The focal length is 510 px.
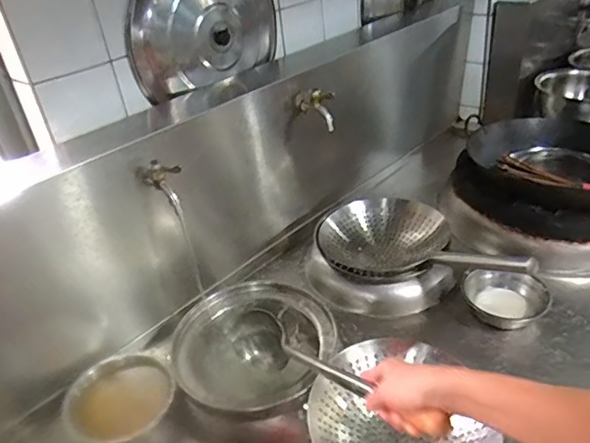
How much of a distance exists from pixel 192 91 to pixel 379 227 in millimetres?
543

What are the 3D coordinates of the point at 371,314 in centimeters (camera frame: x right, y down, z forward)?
(16.7, 20.3, 112.3)

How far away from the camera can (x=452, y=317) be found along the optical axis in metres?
1.072

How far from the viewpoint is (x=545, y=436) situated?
17.79 inches

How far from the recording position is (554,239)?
1157mm

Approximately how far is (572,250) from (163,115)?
94.7cm

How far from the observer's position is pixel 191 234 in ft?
4.218

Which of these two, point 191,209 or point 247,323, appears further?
point 191,209

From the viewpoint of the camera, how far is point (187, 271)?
1200 mm

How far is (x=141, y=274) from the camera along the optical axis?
116.0 centimetres

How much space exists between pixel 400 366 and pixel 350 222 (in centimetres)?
70.0

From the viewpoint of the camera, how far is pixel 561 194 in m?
1.126

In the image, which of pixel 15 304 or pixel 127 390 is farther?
pixel 15 304

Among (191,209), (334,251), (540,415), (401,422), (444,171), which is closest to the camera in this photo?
(540,415)

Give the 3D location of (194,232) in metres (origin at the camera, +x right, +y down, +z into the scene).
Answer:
(-0.253, 0.028, 1.288)

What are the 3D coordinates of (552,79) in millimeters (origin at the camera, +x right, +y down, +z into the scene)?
(791, -434, 1570)

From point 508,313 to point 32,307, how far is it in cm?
97.0

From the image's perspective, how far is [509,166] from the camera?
121.4 centimetres

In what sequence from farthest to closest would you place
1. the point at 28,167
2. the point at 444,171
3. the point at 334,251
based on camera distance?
the point at 444,171
the point at 334,251
the point at 28,167

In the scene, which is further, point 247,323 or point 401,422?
point 247,323

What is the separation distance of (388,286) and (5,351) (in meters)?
0.802

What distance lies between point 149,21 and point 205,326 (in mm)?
604

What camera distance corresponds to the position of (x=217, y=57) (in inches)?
42.31
